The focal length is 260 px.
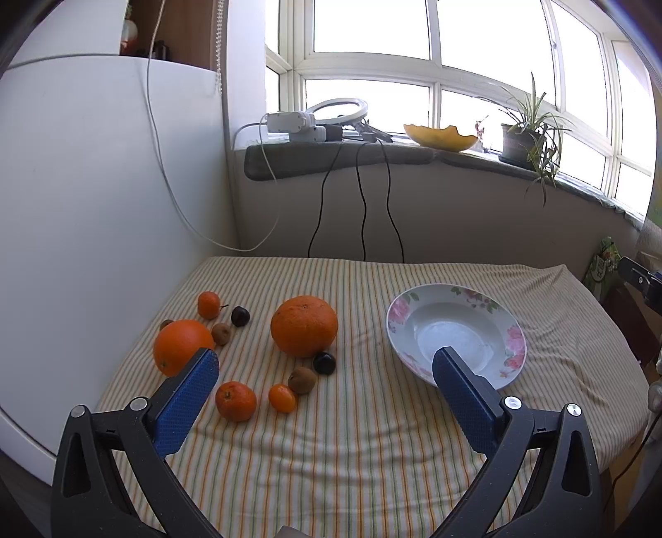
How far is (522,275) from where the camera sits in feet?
1.295

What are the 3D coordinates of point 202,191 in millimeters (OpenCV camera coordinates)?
(-246, -165, 444)

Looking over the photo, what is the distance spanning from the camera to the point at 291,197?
0.549m

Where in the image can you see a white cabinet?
[104, 186]

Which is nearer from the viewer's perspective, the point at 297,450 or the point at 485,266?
the point at 297,450

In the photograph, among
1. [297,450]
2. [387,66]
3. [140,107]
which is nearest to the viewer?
[297,450]

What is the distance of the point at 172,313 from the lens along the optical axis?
0.333 metres

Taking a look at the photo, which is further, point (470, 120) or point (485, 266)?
point (470, 120)

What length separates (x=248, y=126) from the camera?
0.538 meters

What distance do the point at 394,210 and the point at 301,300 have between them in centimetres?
36.5

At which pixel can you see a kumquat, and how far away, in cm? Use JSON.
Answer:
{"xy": [282, 398], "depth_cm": 21.0}

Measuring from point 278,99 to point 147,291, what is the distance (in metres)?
1.111

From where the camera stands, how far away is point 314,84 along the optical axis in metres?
1.029

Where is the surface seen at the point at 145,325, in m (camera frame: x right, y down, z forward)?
(-0.270, 0.076, 0.306)

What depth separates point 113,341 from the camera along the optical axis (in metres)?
0.238

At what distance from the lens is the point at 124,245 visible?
0.261m

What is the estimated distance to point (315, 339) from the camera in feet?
0.832

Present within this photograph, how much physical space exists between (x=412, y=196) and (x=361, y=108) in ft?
1.591

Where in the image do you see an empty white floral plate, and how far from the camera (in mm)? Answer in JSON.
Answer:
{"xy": [455, 308], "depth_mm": 315}

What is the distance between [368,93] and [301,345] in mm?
1284
